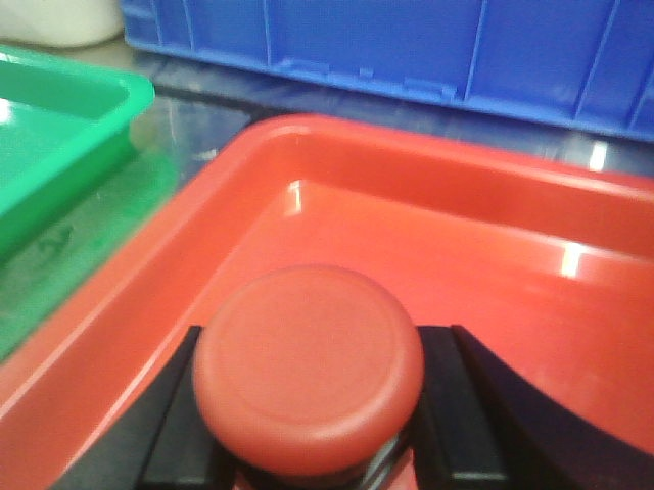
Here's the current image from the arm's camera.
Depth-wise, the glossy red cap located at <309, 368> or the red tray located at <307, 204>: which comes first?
glossy red cap
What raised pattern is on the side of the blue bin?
upright ridges
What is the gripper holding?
an object with a round red top
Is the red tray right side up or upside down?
The red tray is right side up, with its open side facing up.
